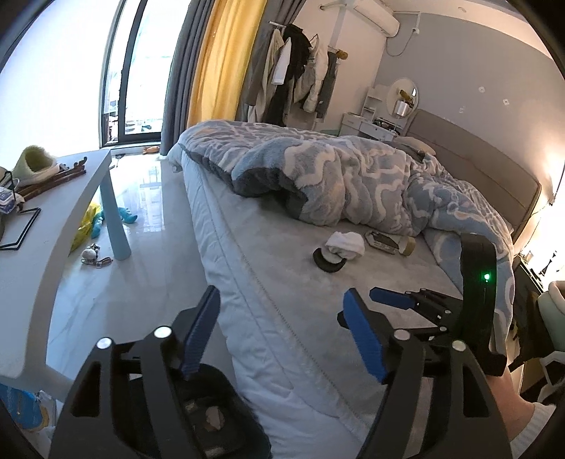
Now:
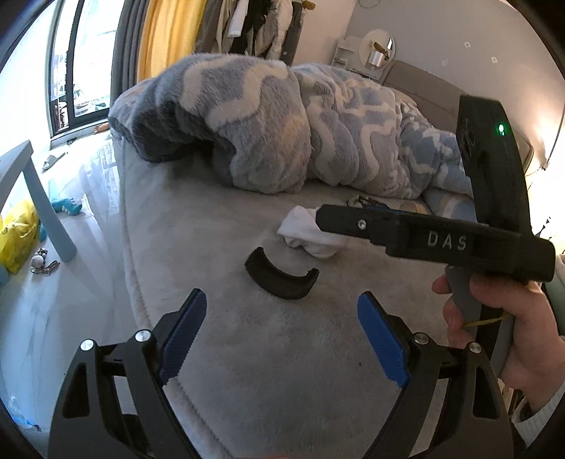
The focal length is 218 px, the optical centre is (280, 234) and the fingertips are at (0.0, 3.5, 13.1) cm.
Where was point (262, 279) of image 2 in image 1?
[318, 263]
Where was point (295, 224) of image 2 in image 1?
[336, 239]
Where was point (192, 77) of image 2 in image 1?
[289, 157]
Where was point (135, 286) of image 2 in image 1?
[245, 263]
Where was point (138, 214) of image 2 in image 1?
[241, 227]
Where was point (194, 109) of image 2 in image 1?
[290, 176]
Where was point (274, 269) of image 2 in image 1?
[325, 259]
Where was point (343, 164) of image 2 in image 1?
[363, 210]
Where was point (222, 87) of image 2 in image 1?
[305, 166]
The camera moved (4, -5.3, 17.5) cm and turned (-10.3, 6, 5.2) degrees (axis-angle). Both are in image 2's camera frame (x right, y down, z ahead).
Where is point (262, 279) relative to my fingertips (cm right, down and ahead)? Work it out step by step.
Match in image 1: (318, 263)
Lens distortion: small
With the camera's turn undone = (318, 263) rotated by (10.3, -6, -5.2) degrees = (295, 221)
Parallax in y = 221 − 279 = -58 px
Pixels from centre = 221 − 234 = -13 px
Depth = (focal length × move down − pixels from centre × move ahead) / parallax = (218 × (-5.3) − (-13) × 17.5) / (-58) = (-1155.4 − (-227.5)) / (-58) = -927.9 / (-58) = 16.0 cm
Right of the camera = (x − centre x) × depth / focal length = (262 − 280) × 16.0 / 218 = -1.3 cm
Down from the camera = (y − centre y) × depth / focal length = (279 − 234) × 16.0 / 218 = 3.3 cm
From the fingertips = (right, down, depth) − fingertips = (-1.3, 3.3, 16.0) − (0.0, 3.5, 13.1) = (-1.3, -0.2, 2.9) cm
Between the fingers? no
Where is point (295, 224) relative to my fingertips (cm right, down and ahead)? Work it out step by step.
Match in image 1: (336, 239)
Lens distortion: small
With the camera's turn undone = (336, 239) rotated by (10.3, -6, -5.2) degrees = (311, 196)
Parallax in y = 196 − 224 = -28 px
Pixels from centre = 196 − 234 = -38 px
Depth = (focal length × move down − pixels from centre × move ahead) / parallax = (218 × (-5.3) − (-38) × 17.5) / (-28) = (-1155.4 − (-665)) / (-28) = -490.4 / (-28) = 17.5 cm
Right of the camera = (x − centre x) × depth / focal length = (295 − 280) × 17.5 / 218 = 1.2 cm
Down from the camera = (y − centre y) × depth / focal length = (224 − 234) × 17.5 / 218 = -0.8 cm
From the fingertips = (right, down, depth) − fingertips = (1.2, -0.8, 17.5) − (0.0, 3.5, 13.1) = (1.2, -4.3, 4.4) cm
Between the fingers? no
